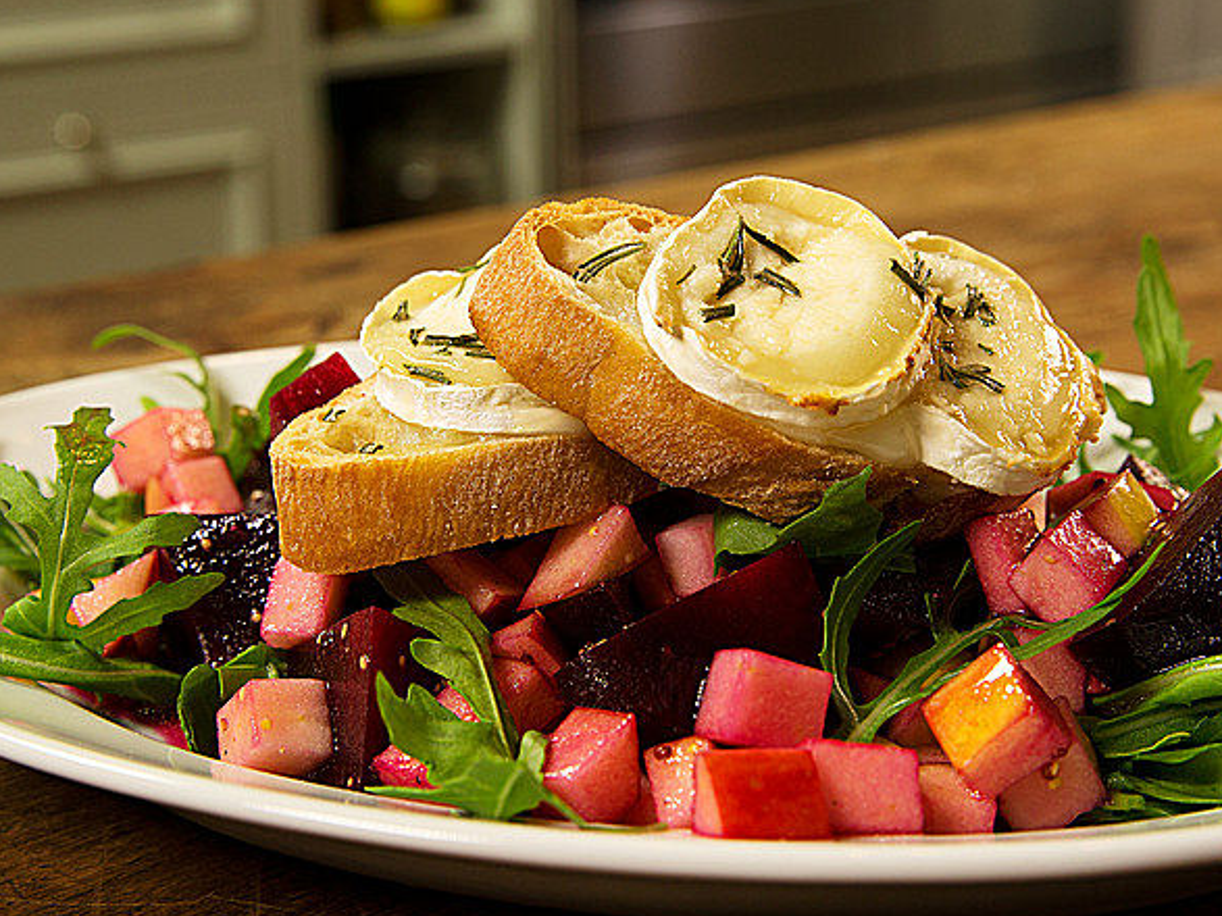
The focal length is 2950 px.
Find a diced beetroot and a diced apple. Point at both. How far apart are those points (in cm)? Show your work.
Diced beetroot: at (694, 640), depth ≈ 52.2 cm
Diced apple: at (996, 723), depth ≈ 49.6 cm
Offset in the image plane ≈ 5.2 cm
Depth offset = 52.2 − 49.6 = 2.6 cm
Total distance = √(offset in the image plane² + depth offset²) = √(5.2² + 2.6²) = 5.8 cm
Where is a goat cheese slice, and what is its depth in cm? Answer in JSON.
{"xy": [787, 307], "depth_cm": 52.9}
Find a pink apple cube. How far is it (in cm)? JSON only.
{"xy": [762, 700], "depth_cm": 50.8}
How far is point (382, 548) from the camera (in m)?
0.54
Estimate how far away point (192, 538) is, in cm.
57.4
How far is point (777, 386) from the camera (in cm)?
51.4
